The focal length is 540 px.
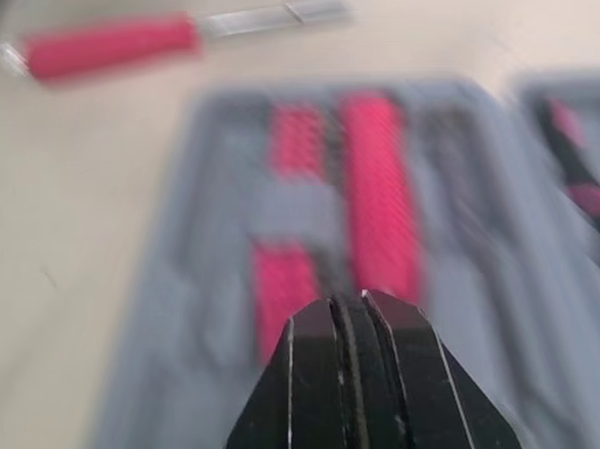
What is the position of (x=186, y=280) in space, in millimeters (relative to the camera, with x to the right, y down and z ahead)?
(-35, 17, 169)

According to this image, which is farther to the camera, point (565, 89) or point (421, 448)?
point (565, 89)

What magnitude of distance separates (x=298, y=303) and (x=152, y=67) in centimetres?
17.9

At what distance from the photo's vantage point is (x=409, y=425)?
0.059 m

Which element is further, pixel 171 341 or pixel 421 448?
pixel 171 341

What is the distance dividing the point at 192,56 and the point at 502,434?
264 millimetres

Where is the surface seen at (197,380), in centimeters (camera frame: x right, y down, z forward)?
(-2.8, 4.2, 14.6)

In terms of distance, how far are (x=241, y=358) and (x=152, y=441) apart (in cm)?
3.1

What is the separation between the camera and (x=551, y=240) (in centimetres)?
15.8

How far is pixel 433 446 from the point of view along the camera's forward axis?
0.057 metres

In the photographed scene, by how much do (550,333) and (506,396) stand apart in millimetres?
25

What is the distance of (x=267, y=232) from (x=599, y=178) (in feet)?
0.363

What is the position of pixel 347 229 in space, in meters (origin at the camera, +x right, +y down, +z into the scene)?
(0.015, 0.002, 0.172)

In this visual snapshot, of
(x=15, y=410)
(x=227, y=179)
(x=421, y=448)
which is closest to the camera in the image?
(x=421, y=448)

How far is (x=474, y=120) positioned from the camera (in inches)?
8.07

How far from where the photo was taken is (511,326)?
141 millimetres

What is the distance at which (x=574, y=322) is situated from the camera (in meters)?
0.138

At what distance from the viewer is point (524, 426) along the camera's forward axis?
0.116 m

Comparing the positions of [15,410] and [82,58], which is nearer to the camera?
[15,410]

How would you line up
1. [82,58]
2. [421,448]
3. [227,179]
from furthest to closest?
1. [82,58]
2. [227,179]
3. [421,448]

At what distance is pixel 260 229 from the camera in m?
0.173

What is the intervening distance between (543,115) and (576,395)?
0.378 ft

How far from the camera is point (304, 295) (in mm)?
154
